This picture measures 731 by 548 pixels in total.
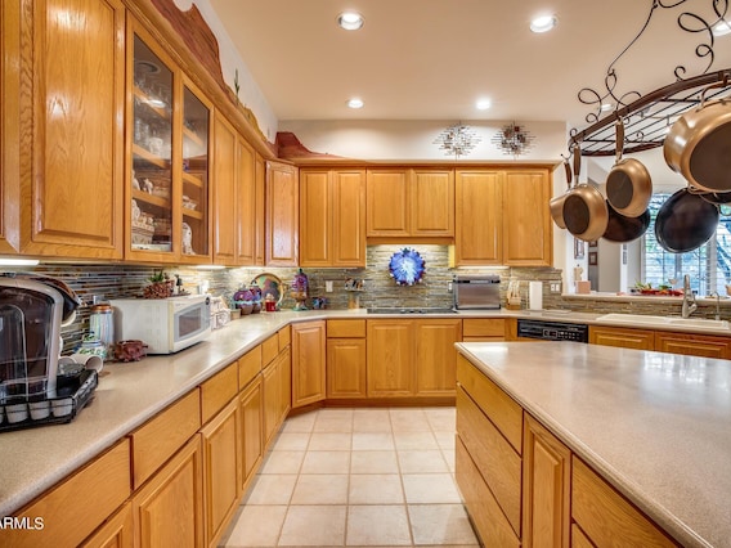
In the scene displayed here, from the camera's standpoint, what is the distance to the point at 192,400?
4.30 feet

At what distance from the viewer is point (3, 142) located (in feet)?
2.87

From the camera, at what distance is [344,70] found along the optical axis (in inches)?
110

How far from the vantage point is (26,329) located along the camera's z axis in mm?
945

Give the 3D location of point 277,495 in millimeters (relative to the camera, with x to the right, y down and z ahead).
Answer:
(-510, 1283, 2051)

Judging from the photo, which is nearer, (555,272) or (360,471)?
(360,471)

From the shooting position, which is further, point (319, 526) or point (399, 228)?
point (399, 228)

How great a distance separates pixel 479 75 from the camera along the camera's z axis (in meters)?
2.87

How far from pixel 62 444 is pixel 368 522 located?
5.00 feet

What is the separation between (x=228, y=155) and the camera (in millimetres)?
2398

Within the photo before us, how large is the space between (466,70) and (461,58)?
175mm

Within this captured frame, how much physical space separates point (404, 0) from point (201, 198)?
1649 millimetres

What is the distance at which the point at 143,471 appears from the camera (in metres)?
1.02

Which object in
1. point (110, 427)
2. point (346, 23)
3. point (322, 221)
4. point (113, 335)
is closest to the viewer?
point (110, 427)

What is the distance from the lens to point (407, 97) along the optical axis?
10.6ft

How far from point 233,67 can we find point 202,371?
7.30ft

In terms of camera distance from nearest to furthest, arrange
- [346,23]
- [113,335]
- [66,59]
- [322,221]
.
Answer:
[66,59]
[113,335]
[346,23]
[322,221]

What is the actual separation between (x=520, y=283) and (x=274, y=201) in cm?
270

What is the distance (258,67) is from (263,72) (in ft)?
0.23

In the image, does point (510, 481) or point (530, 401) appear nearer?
point (530, 401)

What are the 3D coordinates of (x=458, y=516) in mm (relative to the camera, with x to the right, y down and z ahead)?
(492, 1280, 1873)

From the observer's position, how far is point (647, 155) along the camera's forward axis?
4723 mm

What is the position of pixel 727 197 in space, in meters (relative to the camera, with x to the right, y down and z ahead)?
(1.51, -0.32, 1.47)
